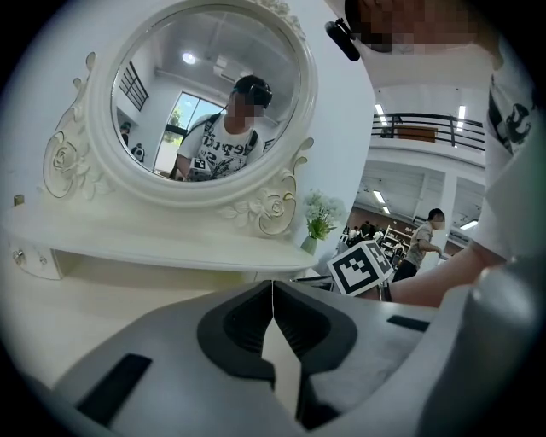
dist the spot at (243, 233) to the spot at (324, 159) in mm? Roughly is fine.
388 mm
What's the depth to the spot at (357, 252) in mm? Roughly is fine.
174 mm
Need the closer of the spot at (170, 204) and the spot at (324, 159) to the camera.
the spot at (170, 204)
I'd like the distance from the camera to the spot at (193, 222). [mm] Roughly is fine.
255 mm
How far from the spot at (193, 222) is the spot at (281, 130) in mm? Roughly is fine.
316 mm
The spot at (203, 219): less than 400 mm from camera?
yes
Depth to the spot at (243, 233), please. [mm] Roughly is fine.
330 mm
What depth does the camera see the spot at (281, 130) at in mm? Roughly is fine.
302 mm
